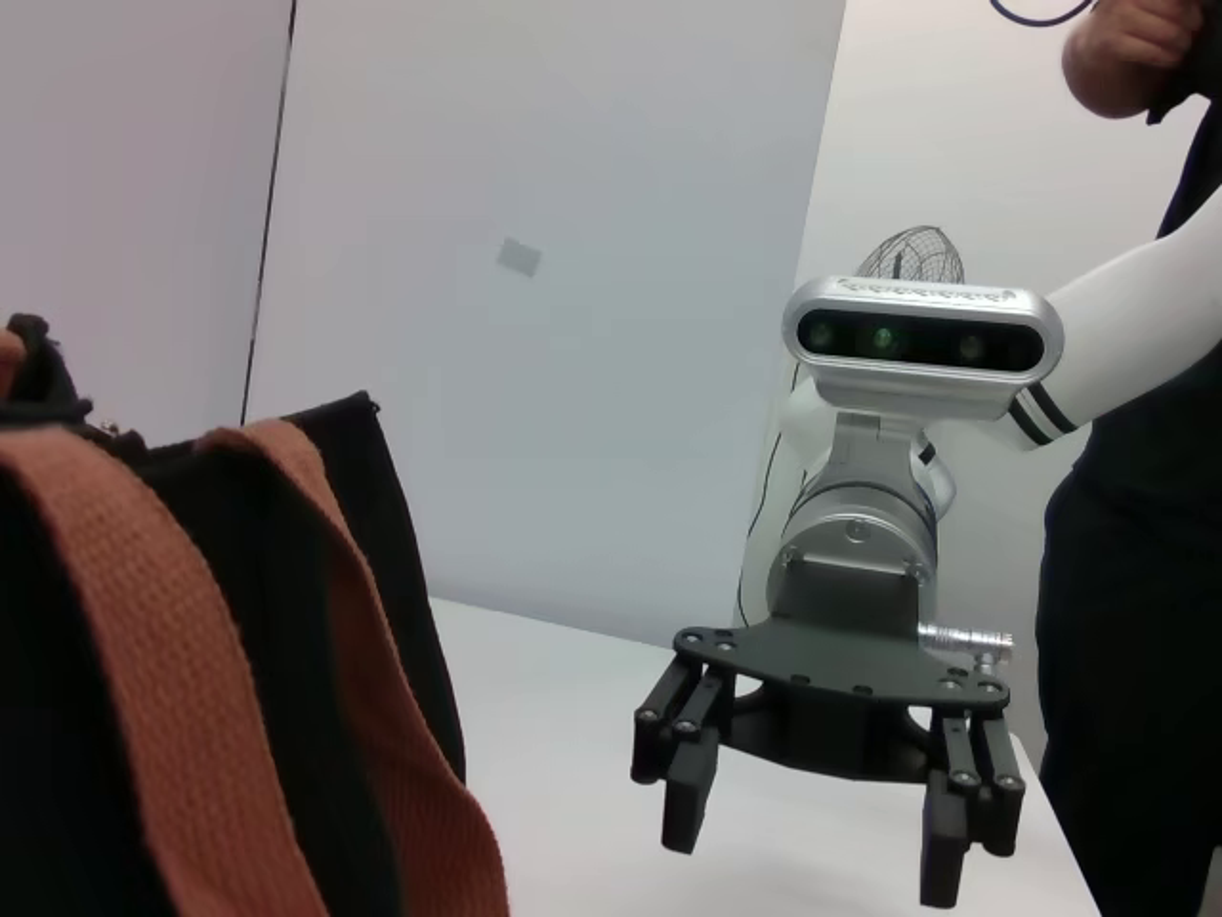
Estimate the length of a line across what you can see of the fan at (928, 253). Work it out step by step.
True size ~ 13.4 cm
Opposite edges: (875, 249), (959, 256)
Size in pixels = sqrt((959 - 875)**2 + (256 - 249)**2) = 84 px
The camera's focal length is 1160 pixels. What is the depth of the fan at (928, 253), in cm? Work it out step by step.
Distance = focal length * true size / size in pixels = 1160 * 13.4 / 84 = 185.0 cm
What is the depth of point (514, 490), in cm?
89.9
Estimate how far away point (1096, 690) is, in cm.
96.7
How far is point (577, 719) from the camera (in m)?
0.681
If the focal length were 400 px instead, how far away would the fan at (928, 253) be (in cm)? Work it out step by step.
Distance = focal length * true size / size in pixels = 400 * 13.4 / 84 = 63.8 cm
